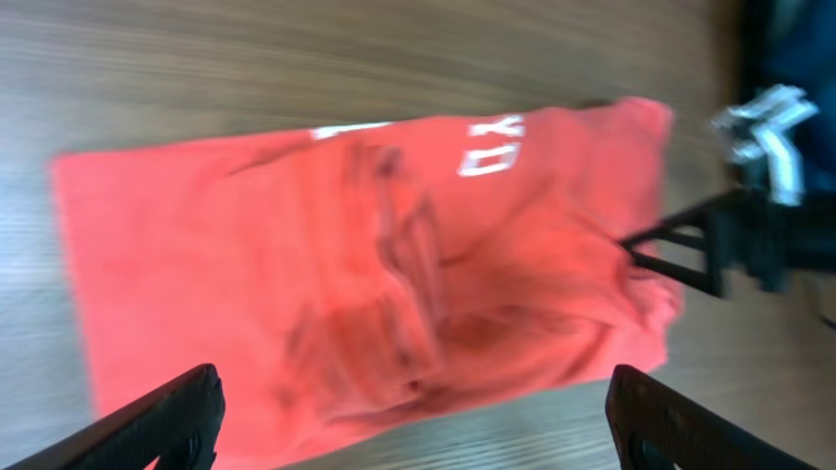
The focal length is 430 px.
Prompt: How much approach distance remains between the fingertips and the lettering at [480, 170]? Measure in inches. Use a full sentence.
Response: To be level with the lettering at [480, 170], the gripper must still advance 9.1 in.

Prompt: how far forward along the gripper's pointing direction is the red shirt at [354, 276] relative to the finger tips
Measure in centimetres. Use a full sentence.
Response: The gripper's remaining advance to be level with the red shirt at [354, 276] is 16.1 cm.

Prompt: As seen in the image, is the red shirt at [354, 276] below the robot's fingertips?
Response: No.

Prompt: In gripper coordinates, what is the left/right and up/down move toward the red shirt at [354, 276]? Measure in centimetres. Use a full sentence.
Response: Aligning the claw with the red shirt at [354, 276] in gripper coordinates takes 4.0 cm left and 7.0 cm down.

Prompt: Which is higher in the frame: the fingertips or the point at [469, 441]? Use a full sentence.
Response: In the frame, the fingertips appear higher than the point at [469, 441].

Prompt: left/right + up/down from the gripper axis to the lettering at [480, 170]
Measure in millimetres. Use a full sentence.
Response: Aligning the claw with the lettering at [480, 170] in gripper coordinates takes 45 mm right and 22 mm down.

